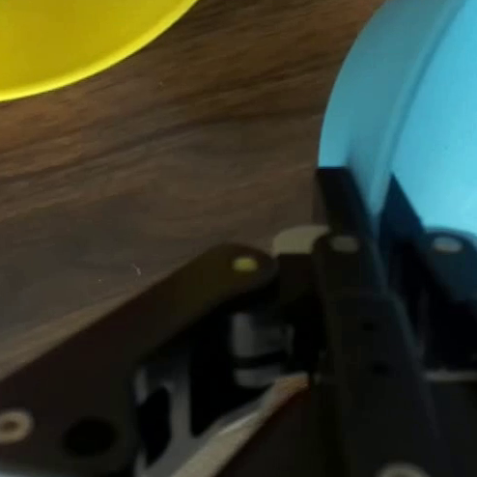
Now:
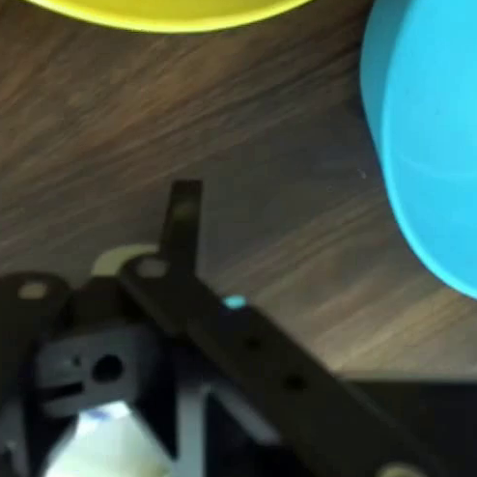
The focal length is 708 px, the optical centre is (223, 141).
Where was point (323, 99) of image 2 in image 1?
[101, 189]
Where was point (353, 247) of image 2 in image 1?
hidden
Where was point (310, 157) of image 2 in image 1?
[80, 246]
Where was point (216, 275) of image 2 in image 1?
out of view
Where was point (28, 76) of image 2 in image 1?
out of view
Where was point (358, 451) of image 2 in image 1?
on the gripper
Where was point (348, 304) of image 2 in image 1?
hidden
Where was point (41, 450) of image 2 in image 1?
on the gripper
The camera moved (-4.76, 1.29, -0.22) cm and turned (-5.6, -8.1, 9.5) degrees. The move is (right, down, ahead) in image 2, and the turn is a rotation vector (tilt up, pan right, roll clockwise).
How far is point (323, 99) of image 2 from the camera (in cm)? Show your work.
Match in image 1: (101, 189)
Lens distortion: small
Without the rotation = (101, 189) rotated by (5.6, 8.1, -9.5) degrees = (206, 131)
Disparity in x = 206 − 323 = -117 px
Pixels from centre = 206 − 223 = -17 px
Depth = (focal length × move right − pixels from centre × move ahead) / disparity = (708 × (-4.76) − (-17) × (-0.22)) / (-117) = (-3370.08 − 3.74) / (-117) = -3373.82 / (-117) = 28.8 cm
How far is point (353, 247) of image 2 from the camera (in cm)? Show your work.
Match in image 1: hidden, so can't triangulate
Estimated depth ≈ 32.0 cm
